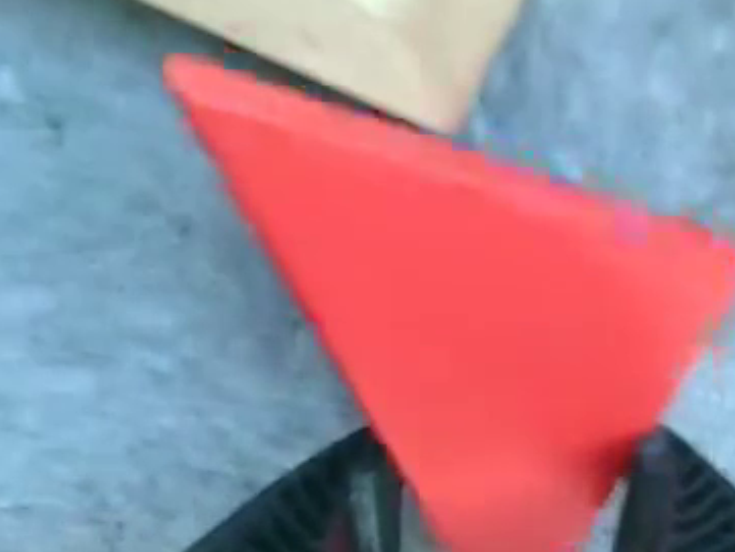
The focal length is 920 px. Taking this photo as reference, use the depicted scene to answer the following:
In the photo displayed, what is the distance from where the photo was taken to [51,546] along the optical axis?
146mm

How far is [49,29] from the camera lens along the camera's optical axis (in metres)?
0.111

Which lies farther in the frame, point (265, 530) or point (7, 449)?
point (7, 449)

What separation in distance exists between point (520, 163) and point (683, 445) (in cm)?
4.0

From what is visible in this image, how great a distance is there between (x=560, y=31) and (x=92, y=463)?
0.089 metres

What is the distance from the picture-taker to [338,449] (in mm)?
116

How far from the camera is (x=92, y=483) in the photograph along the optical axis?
0.140m

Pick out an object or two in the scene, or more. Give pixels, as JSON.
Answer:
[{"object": "red triangle", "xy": [485, 302]}]

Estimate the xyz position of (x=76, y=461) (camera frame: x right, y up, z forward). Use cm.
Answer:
(-4.2, -2.7, 13.8)

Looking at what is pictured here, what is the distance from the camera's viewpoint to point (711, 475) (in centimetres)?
10.5

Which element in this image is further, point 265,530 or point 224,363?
point 224,363

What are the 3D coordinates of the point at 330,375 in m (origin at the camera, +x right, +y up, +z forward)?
(-0.005, -0.014, 0.127)

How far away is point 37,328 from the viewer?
0.424 ft

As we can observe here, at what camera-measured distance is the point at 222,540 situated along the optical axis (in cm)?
10.0

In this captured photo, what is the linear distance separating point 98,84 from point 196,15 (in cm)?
1.8

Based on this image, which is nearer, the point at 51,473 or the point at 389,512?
the point at 389,512

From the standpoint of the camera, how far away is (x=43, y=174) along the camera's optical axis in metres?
0.119
